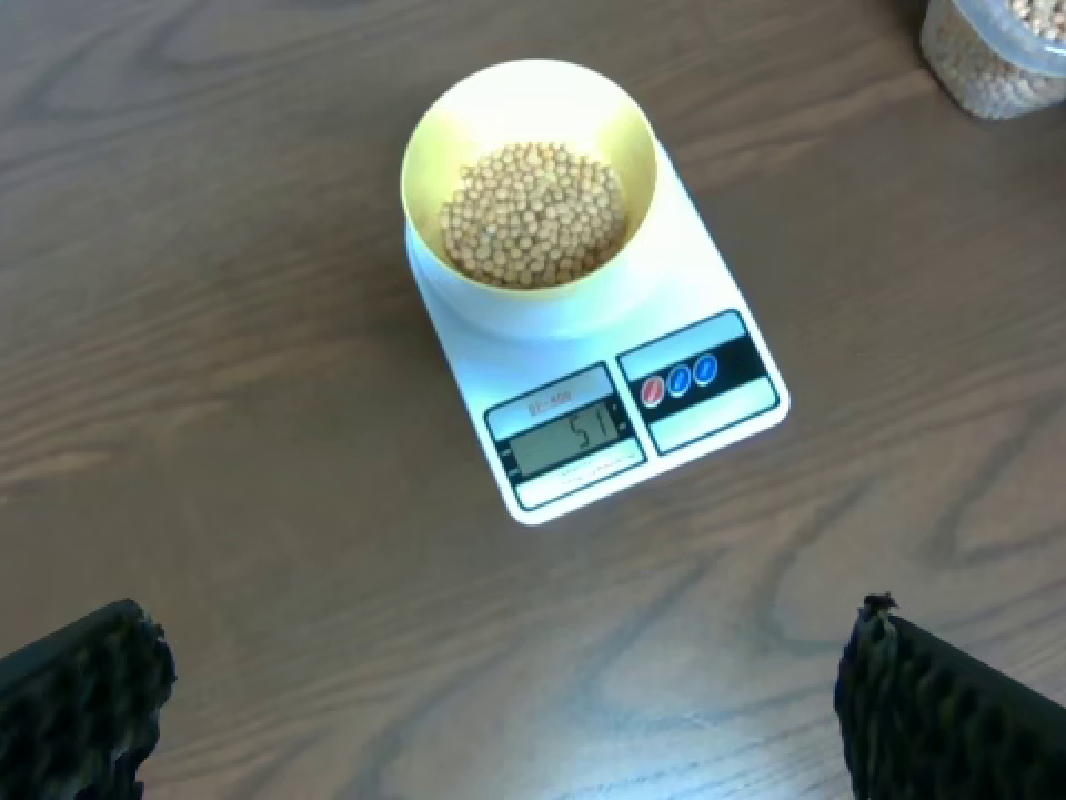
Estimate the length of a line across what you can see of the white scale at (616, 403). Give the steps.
Actual size ≈ 15.1 cm
Edges: (459, 386), (730, 275)
Size in the image = √((730 − 459)² + (386 − 275)²) = 293 px
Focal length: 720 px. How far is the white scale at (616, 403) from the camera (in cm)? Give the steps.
Distance from the camera = focal length × actual size ÷ size in the image = 720 × 15.1 ÷ 293 = 37.1 cm
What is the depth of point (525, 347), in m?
0.370
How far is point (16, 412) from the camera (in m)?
0.411
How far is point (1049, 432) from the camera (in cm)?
35.9
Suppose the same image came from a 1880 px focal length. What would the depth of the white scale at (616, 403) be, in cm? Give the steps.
Distance from the camera = focal length × actual size ÷ size in the image = 1880 × 15.1 ÷ 293 = 96.9 cm
